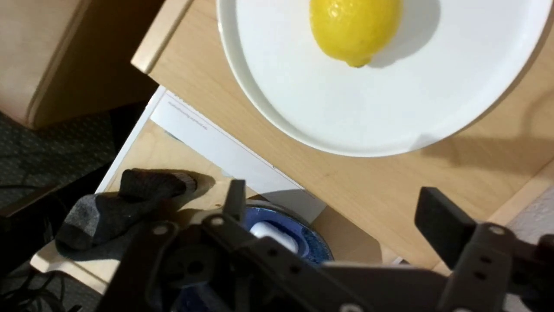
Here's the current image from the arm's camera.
Estimate how far from the lens point x=300, y=122 is. Round it. Write numbers in words.
Answer:
Thirty-one centimetres.
Of point x=81, y=31 and point x=82, y=109, which sits deeper in the scene?
Answer:
Point x=82, y=109.
Depth estimate for point x=175, y=137, please. Round it. Write numbers in words.
Answer:
Thirty-five centimetres.
